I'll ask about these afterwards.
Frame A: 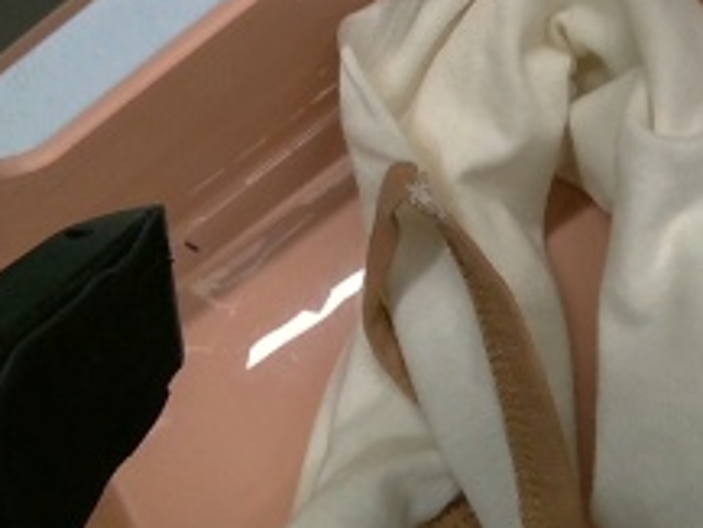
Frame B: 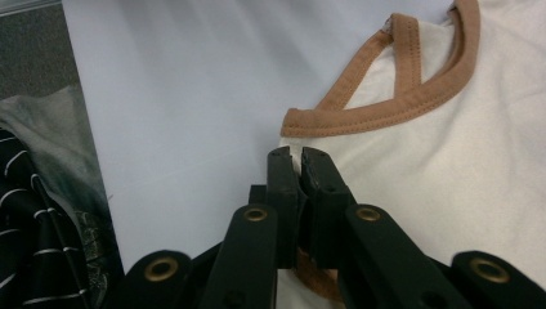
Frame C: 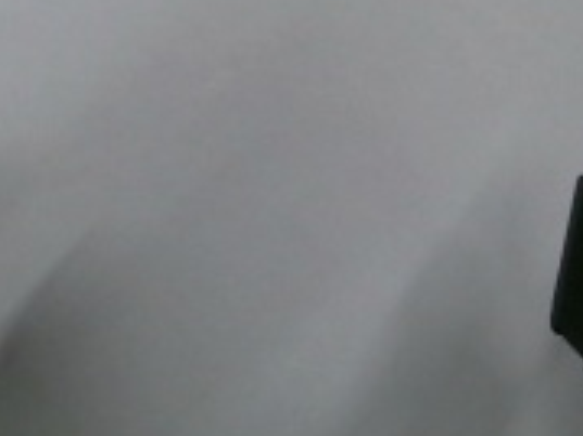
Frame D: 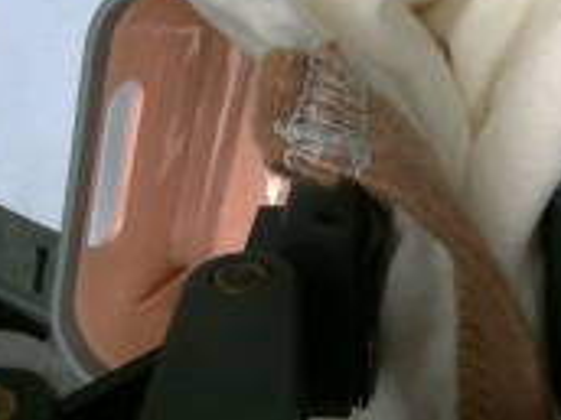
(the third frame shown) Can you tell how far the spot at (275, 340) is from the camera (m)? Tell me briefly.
0.110 m, roughly.

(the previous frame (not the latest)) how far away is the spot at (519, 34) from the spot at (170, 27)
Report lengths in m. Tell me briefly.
Around 0.065 m.

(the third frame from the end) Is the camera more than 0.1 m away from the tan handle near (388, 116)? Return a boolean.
true

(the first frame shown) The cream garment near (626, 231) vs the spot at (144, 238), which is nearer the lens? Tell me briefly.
It's the spot at (144, 238).

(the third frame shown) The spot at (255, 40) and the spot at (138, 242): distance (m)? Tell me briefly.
About 0.044 m.

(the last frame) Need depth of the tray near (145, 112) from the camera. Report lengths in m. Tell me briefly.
Estimated at 0.328 m.

